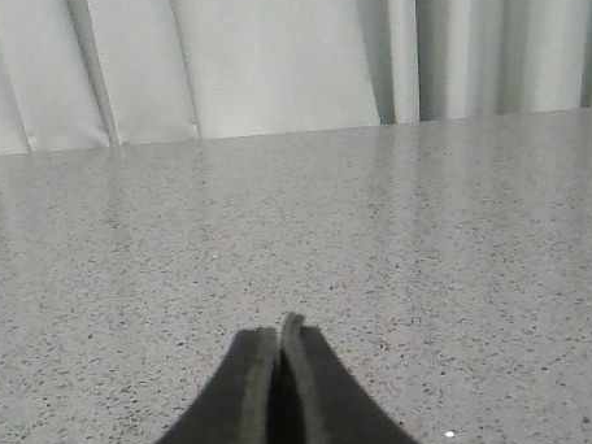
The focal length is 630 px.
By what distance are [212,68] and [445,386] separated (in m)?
0.476

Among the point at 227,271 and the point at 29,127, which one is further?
the point at 29,127

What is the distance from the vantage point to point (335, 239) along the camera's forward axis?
408 millimetres

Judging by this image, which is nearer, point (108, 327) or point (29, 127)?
point (108, 327)

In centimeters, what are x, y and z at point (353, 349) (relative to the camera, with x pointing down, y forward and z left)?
(5.8, 29.1, -2.6)

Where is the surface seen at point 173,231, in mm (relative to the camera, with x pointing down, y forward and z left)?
(7, 441, 86)

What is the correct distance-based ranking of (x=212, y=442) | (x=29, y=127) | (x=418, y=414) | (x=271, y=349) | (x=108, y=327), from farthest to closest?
1. (x=29, y=127)
2. (x=108, y=327)
3. (x=418, y=414)
4. (x=271, y=349)
5. (x=212, y=442)

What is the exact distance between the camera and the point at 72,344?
0.309 metres

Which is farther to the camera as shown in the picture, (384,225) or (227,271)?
(384,225)

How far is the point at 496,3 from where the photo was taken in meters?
0.671

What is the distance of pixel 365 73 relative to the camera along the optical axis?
66.5 centimetres

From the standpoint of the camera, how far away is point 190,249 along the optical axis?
1.339 feet

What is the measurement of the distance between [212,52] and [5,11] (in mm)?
198

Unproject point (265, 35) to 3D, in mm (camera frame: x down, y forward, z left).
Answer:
(-187, 638, 31)

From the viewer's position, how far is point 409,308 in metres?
0.322

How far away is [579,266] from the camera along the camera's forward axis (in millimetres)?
352

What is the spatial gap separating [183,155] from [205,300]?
31.3 cm

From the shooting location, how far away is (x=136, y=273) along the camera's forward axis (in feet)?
1.254

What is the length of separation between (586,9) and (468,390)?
0.546 m

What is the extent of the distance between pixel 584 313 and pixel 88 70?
20.23 inches

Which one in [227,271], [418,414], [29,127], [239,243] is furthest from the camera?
[29,127]

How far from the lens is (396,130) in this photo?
65.7 cm

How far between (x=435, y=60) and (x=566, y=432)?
0.521 metres
